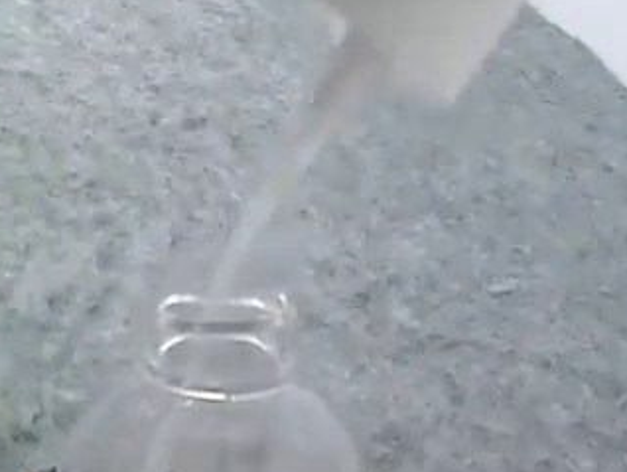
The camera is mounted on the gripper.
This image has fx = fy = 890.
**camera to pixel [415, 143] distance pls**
409 mm.

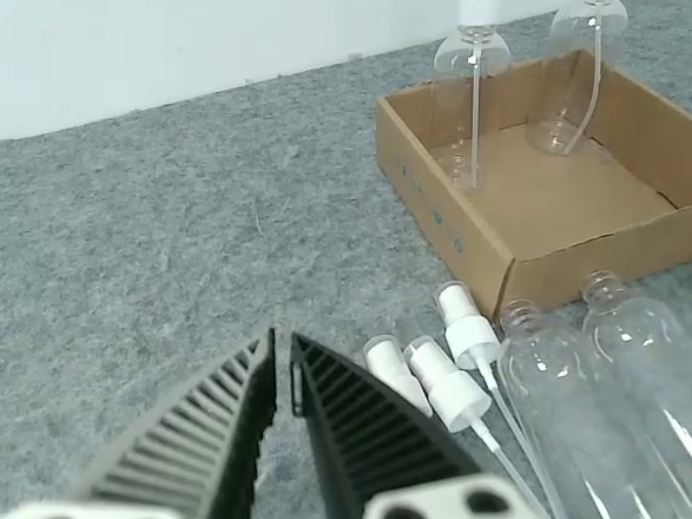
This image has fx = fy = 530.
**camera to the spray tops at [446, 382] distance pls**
260 mm.

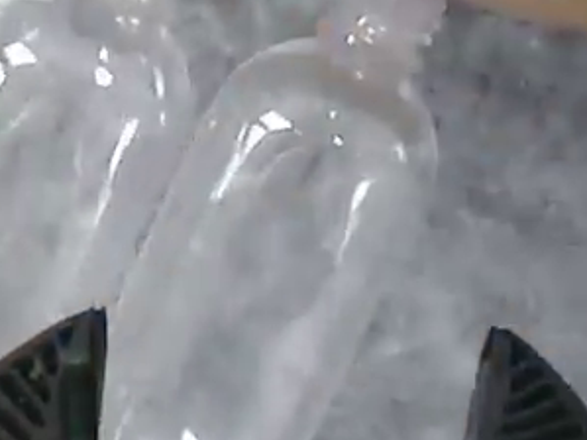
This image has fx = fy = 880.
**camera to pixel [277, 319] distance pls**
181 mm.

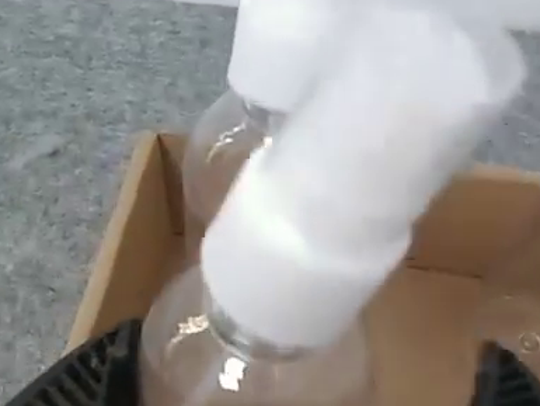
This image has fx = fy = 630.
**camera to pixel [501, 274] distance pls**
225 mm.

